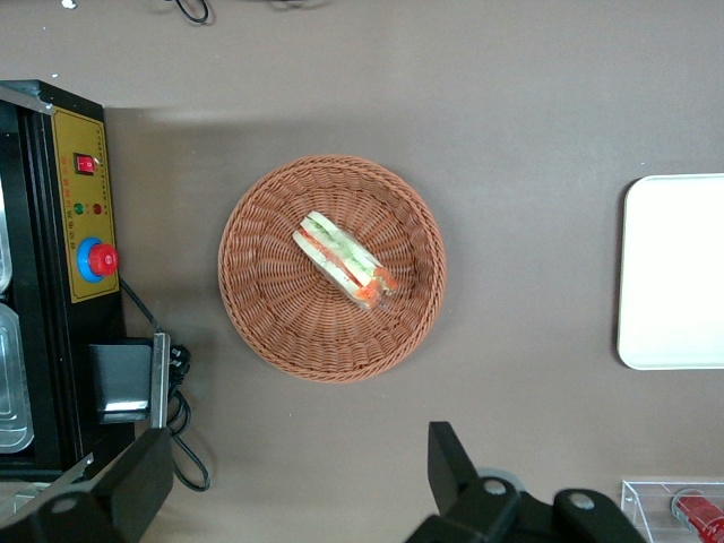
Is the wicker basket small enough across to fit a 50 cm opening? -> Yep.
Give me the depth of the wicker basket. Round it. -> 62 cm.
